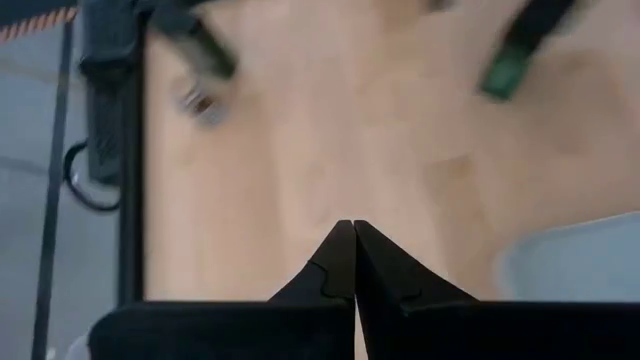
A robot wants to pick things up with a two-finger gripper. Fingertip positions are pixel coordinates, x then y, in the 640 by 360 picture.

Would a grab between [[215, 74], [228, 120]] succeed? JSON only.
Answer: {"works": false, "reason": "slips"}

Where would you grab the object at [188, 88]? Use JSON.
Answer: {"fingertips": [[169, 117], [231, 86]]}

